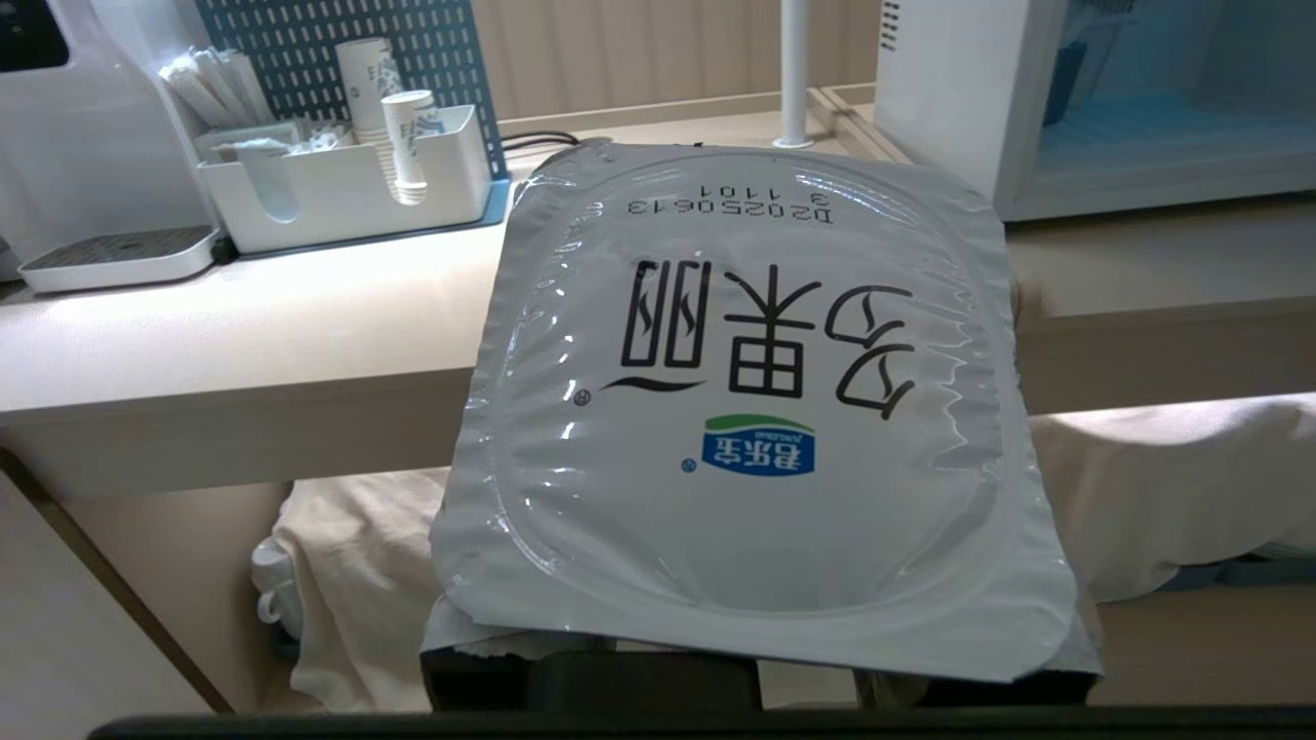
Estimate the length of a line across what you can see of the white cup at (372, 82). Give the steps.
Real size: about 6.1 cm
Edges: (345, 90), (399, 75)
Size in the image = sqrt((399 - 345)^2 + (90 - 75)^2) = 56 px
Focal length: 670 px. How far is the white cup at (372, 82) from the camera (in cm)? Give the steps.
Depth = focal length * real size / size in the image = 670 * 6.1 / 56 = 73.0 cm
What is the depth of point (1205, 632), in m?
0.800
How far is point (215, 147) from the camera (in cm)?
69.8
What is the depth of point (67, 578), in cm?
62.0
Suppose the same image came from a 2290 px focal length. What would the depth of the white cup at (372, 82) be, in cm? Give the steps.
Depth = focal length * real size / size in the image = 2290 * 6.1 / 56 = 249.4 cm
